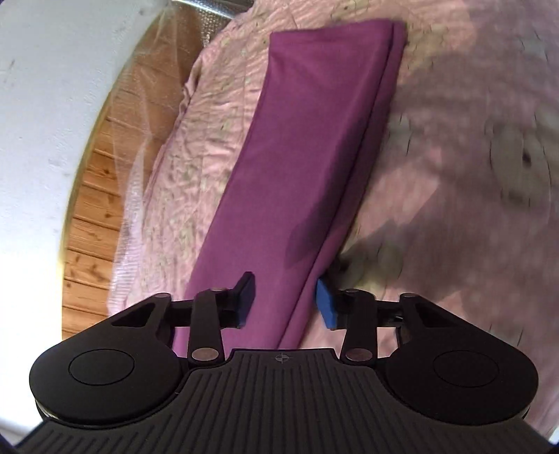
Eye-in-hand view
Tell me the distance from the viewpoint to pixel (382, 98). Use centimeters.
15.5 cm
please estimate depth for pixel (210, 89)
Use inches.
19.6 in
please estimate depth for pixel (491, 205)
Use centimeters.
9.6 cm
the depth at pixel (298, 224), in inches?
7.0 in
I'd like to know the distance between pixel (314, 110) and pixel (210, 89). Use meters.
0.405 m
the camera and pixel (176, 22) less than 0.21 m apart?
No
